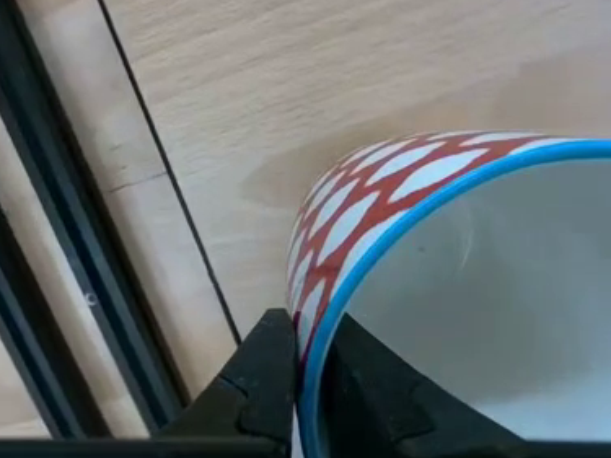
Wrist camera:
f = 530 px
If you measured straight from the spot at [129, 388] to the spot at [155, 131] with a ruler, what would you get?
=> 13.4 centimeters
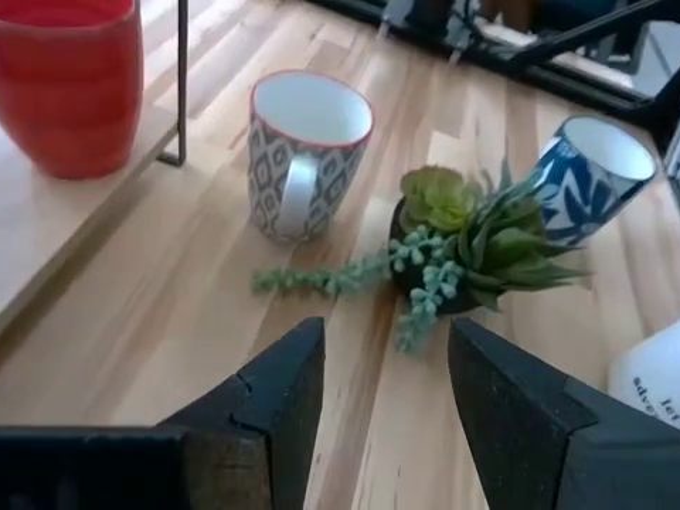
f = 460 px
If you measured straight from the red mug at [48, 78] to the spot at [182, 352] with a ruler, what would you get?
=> 16.6 centimeters
